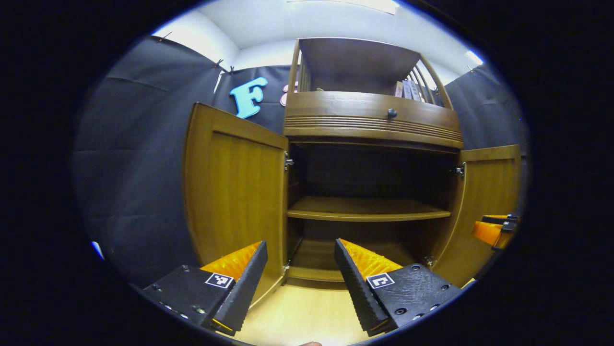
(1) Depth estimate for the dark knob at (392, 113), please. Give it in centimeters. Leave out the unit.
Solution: 30.6
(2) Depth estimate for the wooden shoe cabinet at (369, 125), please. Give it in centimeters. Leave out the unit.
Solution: 33.0
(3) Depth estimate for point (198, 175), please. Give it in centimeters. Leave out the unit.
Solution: 14.3
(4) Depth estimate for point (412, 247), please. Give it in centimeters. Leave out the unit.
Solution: 49.8
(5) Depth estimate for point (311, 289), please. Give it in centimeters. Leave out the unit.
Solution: 40.8
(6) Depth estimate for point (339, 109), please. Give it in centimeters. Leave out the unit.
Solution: 33.9
